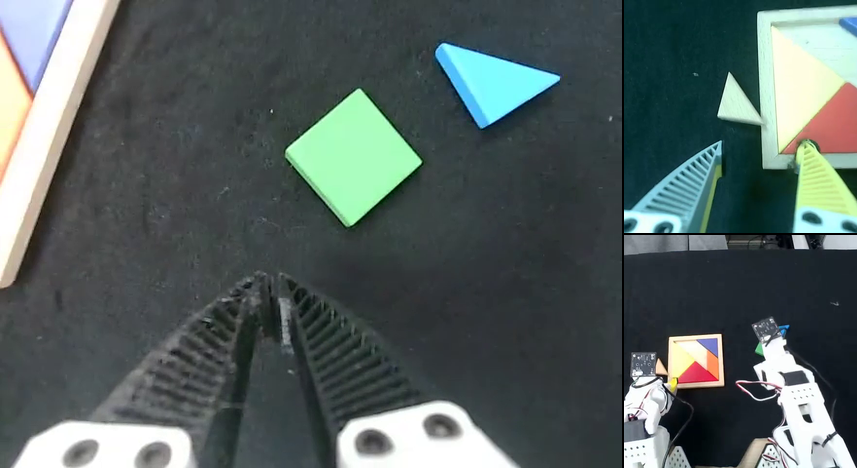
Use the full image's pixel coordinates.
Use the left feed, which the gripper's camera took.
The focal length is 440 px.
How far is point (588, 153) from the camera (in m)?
0.174
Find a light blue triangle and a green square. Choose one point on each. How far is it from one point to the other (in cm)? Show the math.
Light blue triangle: pixel (495, 82), depth ≈ 16.3 cm
Green square: pixel (354, 156), depth ≈ 15.5 cm
Gap in the image plane ≈ 6.0 cm
Depth gap = 16.3 − 15.5 = 0.8 cm
Straight-line distance = √(gap in the image plane² + depth gap²) = √(6.0² + 0.8²) = 6.1 cm
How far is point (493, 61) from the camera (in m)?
0.163
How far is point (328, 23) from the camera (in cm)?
16.5
